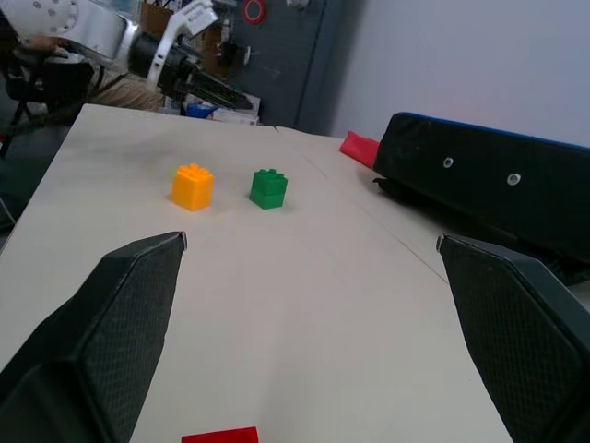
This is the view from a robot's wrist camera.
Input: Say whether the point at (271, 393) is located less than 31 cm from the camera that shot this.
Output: Yes
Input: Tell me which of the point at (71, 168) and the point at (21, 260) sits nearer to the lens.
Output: point at (21, 260)
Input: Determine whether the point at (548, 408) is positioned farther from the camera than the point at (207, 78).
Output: No
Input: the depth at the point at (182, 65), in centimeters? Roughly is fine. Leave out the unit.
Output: 38
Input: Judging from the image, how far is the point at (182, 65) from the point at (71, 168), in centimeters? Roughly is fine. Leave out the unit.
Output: 17
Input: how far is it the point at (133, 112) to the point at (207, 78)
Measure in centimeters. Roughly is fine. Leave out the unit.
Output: 33
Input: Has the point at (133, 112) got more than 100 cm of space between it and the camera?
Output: No
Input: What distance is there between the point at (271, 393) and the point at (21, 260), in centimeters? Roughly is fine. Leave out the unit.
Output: 20
